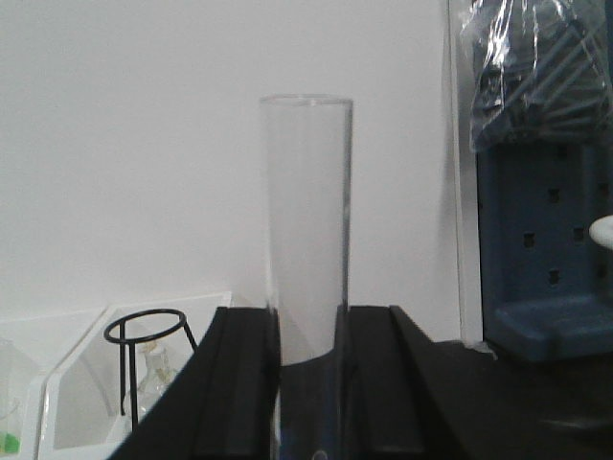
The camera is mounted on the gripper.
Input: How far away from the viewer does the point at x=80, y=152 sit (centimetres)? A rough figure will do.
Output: 58 cm
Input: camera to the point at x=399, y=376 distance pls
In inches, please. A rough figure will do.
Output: 3 in
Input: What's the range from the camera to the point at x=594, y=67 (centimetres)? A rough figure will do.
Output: 54 cm
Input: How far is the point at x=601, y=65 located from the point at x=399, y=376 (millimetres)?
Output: 593 mm
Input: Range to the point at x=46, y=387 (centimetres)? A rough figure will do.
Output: 43 cm
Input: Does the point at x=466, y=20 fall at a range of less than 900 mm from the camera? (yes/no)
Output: yes
